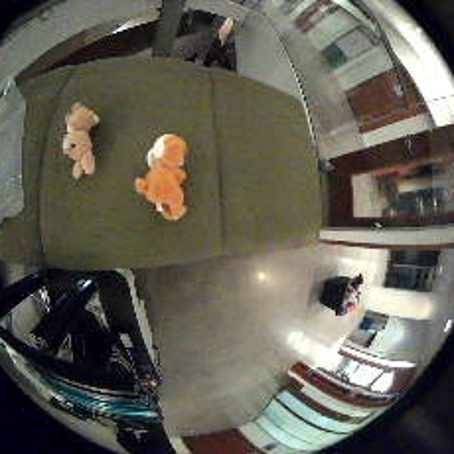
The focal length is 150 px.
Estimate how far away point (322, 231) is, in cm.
141.3
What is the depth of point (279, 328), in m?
1.087
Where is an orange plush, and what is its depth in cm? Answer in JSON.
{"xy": [158, 186], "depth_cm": 29.2}
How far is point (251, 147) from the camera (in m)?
0.509
